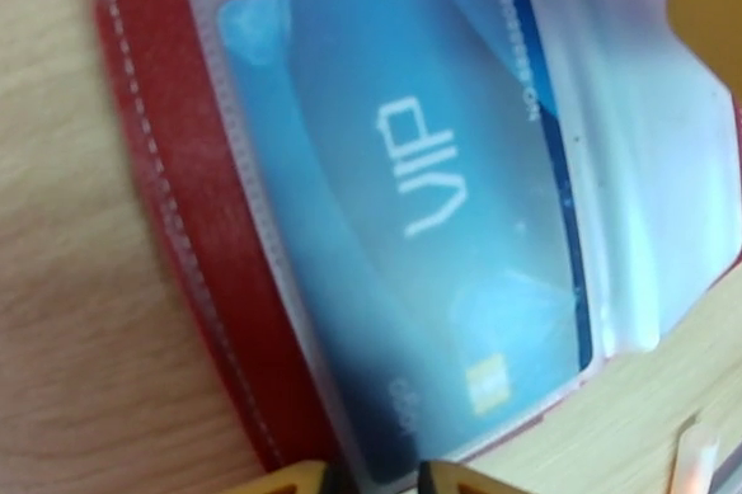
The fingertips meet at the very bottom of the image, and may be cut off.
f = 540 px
In the image, to point at the card holder at (421, 136), up or down for the end effector?
=> up
In the image, to point at the blue credit card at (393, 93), up or down for the end effector?
=> up
How far does the arm still need to advance before the fingertips are even with the card holder at (421, 136)?
=> about 0.8 in
